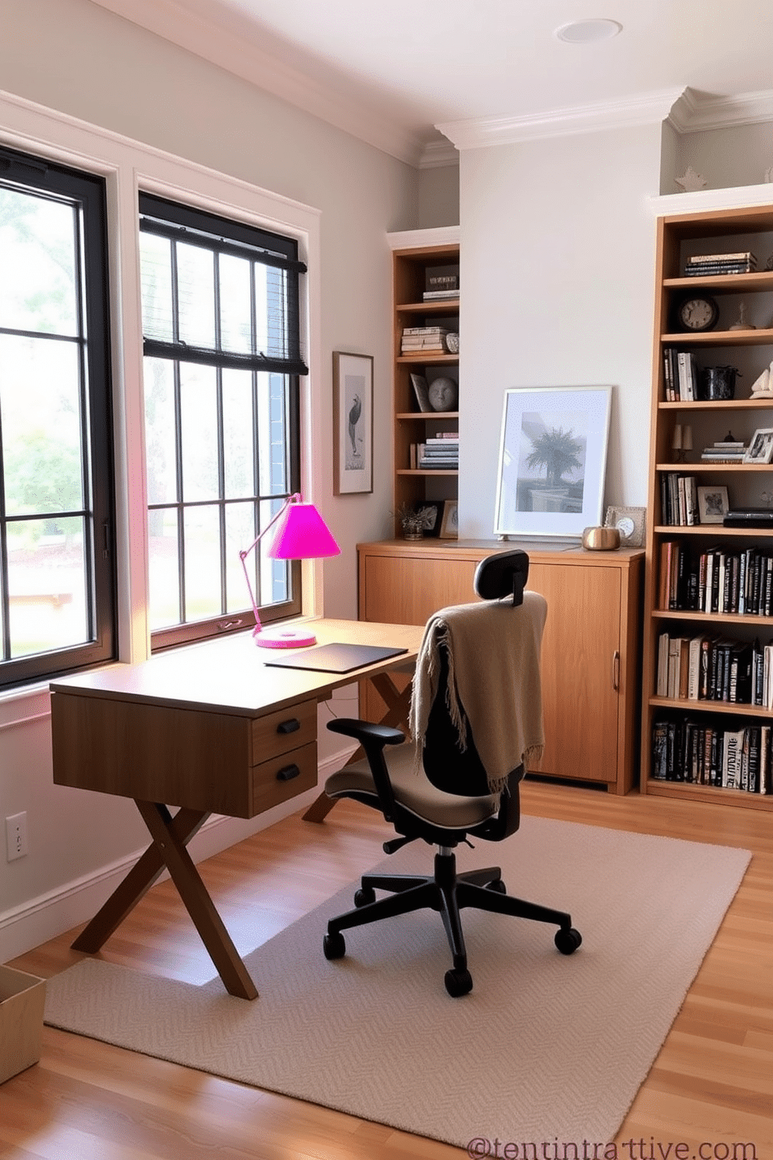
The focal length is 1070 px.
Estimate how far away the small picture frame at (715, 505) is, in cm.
432.4
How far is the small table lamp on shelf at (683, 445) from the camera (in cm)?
430.5
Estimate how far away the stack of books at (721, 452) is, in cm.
417.2
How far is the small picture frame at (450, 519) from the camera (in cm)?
490.2
